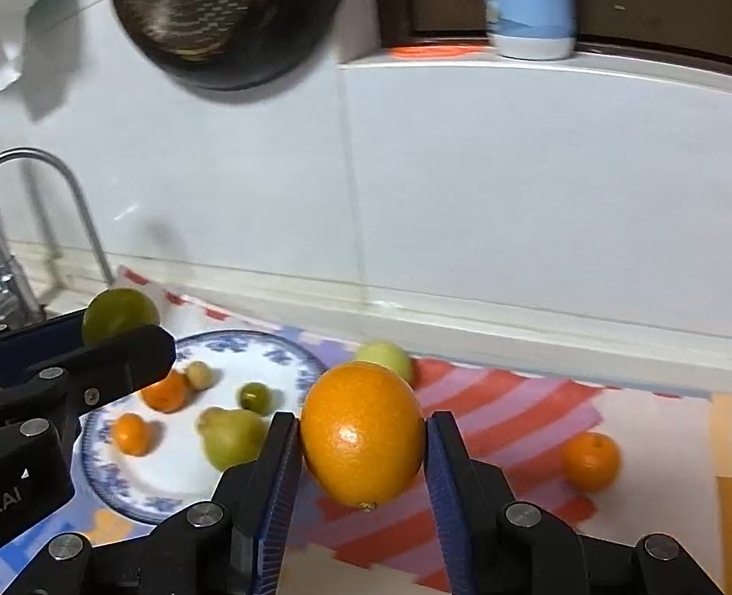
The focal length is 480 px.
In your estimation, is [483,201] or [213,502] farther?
[483,201]

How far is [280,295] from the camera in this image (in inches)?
17.38

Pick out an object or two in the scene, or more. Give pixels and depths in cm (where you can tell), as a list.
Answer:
- small tangerine (590,458): 26.5 cm
- pale green fruit (387,359)
- pear (232,434): 29.7 cm

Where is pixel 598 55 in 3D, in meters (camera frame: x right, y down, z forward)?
(0.164, -0.171, 0.275)

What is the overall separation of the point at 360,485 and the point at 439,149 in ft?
0.852

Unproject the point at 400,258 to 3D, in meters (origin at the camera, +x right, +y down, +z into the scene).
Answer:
(0.027, -0.031, 0.378)

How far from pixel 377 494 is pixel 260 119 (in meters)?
0.323

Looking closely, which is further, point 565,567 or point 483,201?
point 483,201

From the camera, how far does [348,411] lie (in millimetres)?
111

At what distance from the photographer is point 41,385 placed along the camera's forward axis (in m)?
0.097

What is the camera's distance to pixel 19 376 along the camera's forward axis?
12.7cm

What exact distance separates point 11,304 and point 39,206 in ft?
0.487

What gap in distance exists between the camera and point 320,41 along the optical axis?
11.69 inches

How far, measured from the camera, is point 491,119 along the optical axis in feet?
0.950

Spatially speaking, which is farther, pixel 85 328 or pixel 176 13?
pixel 176 13

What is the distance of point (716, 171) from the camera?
0.239 metres

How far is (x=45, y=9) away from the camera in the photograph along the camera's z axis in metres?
0.365
